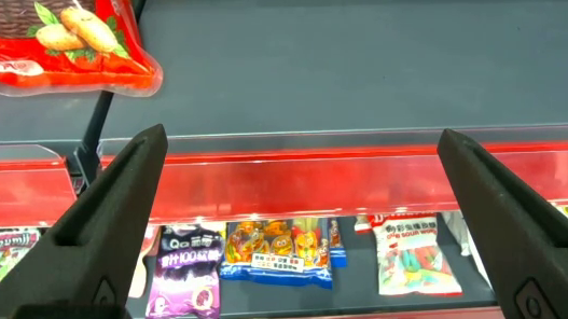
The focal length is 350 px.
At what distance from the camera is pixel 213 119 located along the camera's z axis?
192 mm

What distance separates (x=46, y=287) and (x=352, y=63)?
0.648 ft

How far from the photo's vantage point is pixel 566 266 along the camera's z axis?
77 millimetres

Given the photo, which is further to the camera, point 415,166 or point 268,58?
point 268,58

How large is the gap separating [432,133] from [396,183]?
1.30 inches

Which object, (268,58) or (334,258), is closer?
(268,58)

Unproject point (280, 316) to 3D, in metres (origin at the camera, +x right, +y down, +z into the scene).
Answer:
(-0.005, 0.234, 0.527)

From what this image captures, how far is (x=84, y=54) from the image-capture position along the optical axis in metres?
0.194

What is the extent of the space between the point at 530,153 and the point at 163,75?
21.1 cm

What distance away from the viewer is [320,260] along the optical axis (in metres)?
0.545

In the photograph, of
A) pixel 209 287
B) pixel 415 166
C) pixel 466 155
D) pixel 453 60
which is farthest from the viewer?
pixel 209 287

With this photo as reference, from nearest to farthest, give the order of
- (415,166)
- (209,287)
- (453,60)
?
(415,166)
(453,60)
(209,287)

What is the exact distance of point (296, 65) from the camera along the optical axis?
219 millimetres

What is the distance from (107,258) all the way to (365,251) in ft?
1.775

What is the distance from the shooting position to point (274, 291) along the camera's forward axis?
0.543 meters

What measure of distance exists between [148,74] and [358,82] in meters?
0.124

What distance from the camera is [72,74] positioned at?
0.196 m

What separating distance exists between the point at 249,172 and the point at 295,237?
403 mm

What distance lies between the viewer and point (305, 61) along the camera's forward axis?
221mm

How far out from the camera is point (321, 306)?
0.531 m

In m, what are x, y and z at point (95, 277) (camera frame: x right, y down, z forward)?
(-0.039, 0.024, 0.072)

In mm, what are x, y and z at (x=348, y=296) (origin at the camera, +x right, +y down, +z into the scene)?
(98, 208, 538)

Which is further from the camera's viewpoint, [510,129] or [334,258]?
[334,258]
